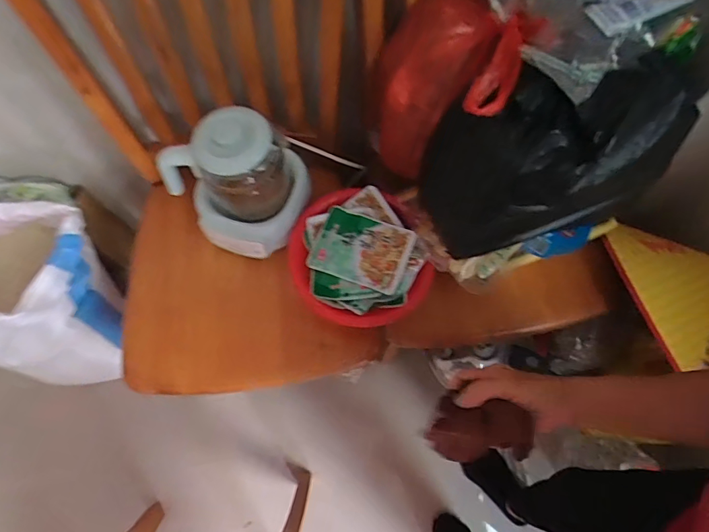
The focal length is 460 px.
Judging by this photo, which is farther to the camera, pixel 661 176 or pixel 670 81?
pixel 661 176

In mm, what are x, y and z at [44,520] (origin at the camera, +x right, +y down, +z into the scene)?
(-832, 683, 1234)

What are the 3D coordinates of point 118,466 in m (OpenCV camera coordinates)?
(-0.579, 0.492, 1.131)

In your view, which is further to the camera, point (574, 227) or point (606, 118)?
point (574, 227)

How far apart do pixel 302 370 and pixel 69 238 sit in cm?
43.3

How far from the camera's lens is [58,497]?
122.6cm

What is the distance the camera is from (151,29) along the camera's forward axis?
61.5 centimetres

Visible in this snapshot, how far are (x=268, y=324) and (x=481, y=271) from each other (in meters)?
0.353

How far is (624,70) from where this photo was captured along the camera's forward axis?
1.635 feet

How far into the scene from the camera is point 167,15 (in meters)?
0.603

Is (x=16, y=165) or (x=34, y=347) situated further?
(x=16, y=165)

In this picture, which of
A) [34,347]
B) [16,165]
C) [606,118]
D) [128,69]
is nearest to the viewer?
[606,118]

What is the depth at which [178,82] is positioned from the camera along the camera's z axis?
684 mm

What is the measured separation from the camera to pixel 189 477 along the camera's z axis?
3.539 feet

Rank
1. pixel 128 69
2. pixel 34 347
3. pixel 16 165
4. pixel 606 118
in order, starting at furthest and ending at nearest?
pixel 16 165 → pixel 34 347 → pixel 128 69 → pixel 606 118

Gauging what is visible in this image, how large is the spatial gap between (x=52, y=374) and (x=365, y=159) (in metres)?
0.772

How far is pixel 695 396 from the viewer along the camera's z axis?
1.351 ft

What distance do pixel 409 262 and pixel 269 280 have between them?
0.234m

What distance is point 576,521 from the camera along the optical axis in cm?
88.7

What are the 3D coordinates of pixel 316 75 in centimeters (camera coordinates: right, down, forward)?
(-6.8, -33.7, 81.6)

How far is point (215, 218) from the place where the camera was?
2.347 ft

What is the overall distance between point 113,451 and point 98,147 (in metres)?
0.752

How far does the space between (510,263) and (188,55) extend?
0.572 meters
